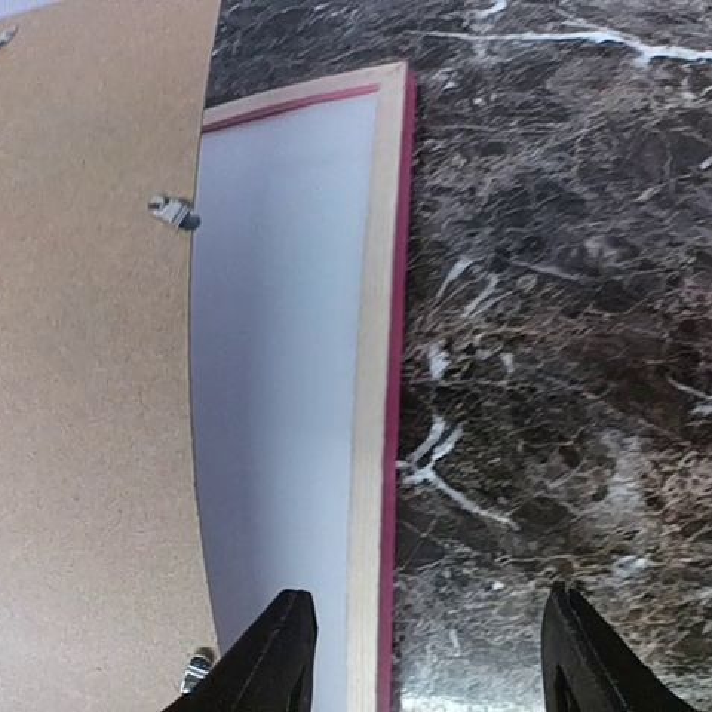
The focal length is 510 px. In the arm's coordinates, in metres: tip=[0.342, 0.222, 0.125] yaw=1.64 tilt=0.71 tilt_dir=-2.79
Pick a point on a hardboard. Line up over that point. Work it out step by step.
Hardboard: pixel (89, 614)
Going straight down, the gripper lands at: (494, 541)
Error right in the picture ~ -0.124 m
Error up in the picture ~ -0.026 m
Picture right, in the arm's axes = (cos(yaw), sin(yaw)) = (cos(1.64), sin(1.64)) = (-0.069, 0.998)
Picture up, in the arm's axes = (-sin(yaw), cos(yaw)) = (-0.998, -0.069)
Move = error right * picture right + error up * picture up = -0.124 * (-0.069, 0.998) + (-0.026) * (-0.998, -0.069) = (0.035, -0.122) m
Target = tip + move = (0.342, 0.222) + (0.035, -0.122) = (0.377, 0.100) m
Length of the move = sqrt(0.035**2 + (-0.122)**2) = 0.127 m
Lined up before the move (within 0.02 m)? 0.127 >= 0.02, so no
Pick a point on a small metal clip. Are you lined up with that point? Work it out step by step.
Small metal clip: pixel (175, 211)
Going straight down, the gripper lands at: (494, 541)
Error right in the picture ~ -0.093 m
Error up in the picture ~ 0.115 m
Picture right, in the arm's axes = (cos(yaw), sin(yaw)) = (cos(1.64), sin(1.64)) = (-0.069, 0.998)
Picture up, in the arm's axes = (-sin(yaw), cos(yaw)) = (-0.998, -0.069)
Move = error right * picture right + error up * picture up = -0.093 * (-0.069, 0.998) + 0.115 * (-0.998, -0.069) = (-0.108, -0.101) m
Target = tip + move = (0.342, 0.222) + (-0.108, -0.101) = (0.234, 0.121) m
Length of the move = sqrt((-0.108)**2 + (-0.101)**2) = 0.148 m
Lined up (within 0.02 m)? 0.148 >= 0.02, so no
